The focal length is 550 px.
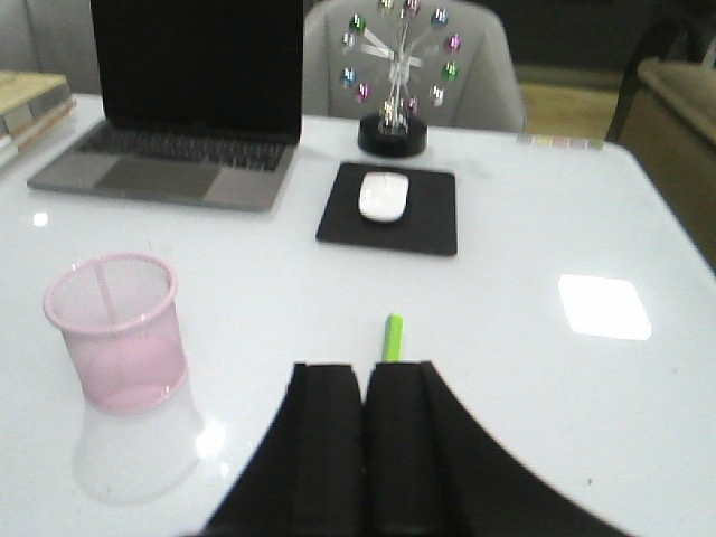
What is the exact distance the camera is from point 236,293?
1.811 feet

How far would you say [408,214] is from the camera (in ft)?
2.230

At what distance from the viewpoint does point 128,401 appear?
424 mm

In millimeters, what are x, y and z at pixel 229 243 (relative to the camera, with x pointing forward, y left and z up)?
(616, 139, 14)

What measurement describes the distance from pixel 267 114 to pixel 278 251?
290mm

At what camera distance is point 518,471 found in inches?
3.17

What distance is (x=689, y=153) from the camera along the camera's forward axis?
1323mm

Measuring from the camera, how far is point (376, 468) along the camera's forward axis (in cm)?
8.7

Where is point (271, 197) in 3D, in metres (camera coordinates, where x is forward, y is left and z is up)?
(0.679, 0.103, 0.072)

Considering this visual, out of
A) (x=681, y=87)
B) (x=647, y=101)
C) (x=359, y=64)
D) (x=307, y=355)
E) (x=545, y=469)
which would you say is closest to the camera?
(x=545, y=469)

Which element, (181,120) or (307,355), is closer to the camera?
(307,355)

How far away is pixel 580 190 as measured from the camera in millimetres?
755

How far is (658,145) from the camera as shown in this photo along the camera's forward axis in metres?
1.458

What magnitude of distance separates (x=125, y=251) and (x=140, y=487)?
28.1cm

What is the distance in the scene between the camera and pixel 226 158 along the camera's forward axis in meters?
0.752

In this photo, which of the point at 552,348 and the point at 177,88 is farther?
the point at 177,88

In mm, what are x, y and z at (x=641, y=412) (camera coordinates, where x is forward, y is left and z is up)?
(464, -240, -131)

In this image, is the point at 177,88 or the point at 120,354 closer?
the point at 120,354

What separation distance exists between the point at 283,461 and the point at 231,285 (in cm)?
48.9

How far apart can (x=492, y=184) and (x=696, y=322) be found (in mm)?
302

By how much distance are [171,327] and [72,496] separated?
0.425 feet

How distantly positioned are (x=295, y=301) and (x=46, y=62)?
0.950 m

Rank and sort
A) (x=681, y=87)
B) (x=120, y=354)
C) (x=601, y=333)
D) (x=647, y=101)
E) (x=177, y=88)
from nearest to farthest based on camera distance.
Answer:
1. (x=120, y=354)
2. (x=601, y=333)
3. (x=177, y=88)
4. (x=681, y=87)
5. (x=647, y=101)
